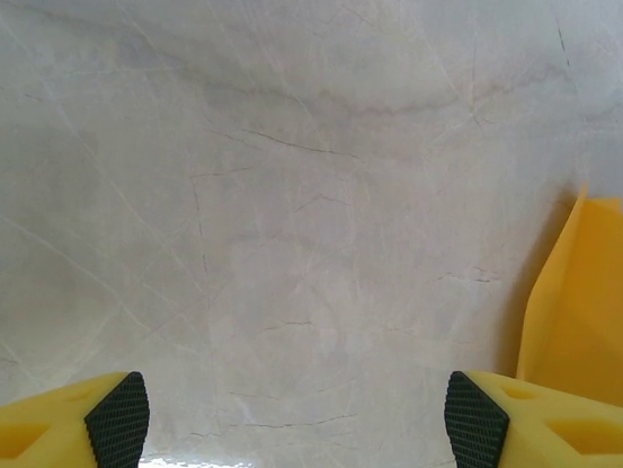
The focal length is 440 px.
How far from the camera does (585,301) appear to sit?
0.211 m

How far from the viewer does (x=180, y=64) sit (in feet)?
0.376

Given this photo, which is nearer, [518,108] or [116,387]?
[116,387]

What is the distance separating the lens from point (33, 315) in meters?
0.103

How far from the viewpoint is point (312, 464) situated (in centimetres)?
15.4

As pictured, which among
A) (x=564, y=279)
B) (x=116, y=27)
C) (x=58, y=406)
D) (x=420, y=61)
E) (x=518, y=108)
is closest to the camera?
(x=58, y=406)

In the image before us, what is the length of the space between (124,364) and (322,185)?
7.8 centimetres

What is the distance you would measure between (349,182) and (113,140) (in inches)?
2.94

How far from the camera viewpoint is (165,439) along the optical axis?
0.409 feet

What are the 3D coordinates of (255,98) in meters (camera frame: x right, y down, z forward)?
(-0.016, -0.039, 0.127)

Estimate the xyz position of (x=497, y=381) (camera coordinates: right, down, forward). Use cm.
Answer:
(3.4, 2.7, 8.4)

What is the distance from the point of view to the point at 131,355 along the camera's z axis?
11.7 centimetres

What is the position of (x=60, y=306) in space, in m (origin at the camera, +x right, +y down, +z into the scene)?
(-0.062, 0.018, 0.106)

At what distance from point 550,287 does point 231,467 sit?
0.165 m

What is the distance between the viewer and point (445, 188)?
17.4 cm

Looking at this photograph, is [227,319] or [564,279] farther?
[564,279]

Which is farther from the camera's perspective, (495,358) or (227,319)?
(495,358)

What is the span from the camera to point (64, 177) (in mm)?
103

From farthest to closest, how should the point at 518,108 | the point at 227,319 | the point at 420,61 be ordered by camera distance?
1. the point at 518,108
2. the point at 420,61
3. the point at 227,319

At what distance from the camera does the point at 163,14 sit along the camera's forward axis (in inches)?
4.36

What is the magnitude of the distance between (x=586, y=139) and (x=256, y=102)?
18.0 centimetres

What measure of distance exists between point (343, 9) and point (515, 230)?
0.403 feet

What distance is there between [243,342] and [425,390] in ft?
0.285
